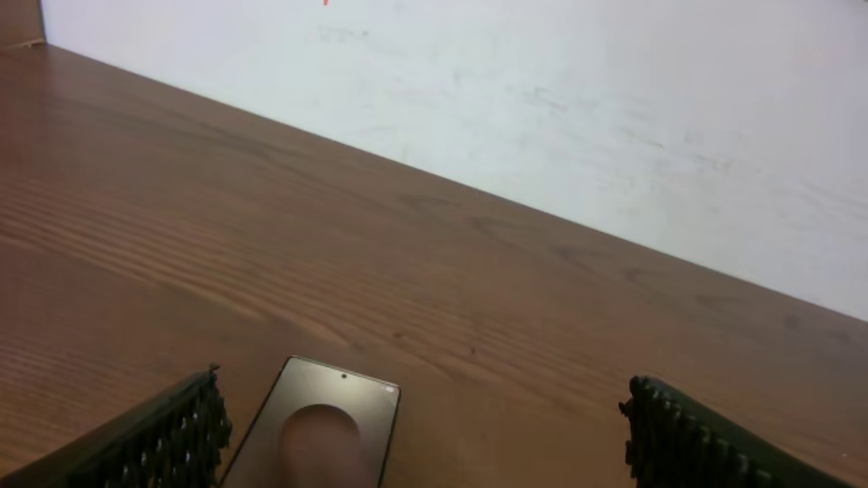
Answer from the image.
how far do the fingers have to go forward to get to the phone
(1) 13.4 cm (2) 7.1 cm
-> 1
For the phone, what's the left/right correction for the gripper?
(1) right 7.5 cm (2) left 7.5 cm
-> 2
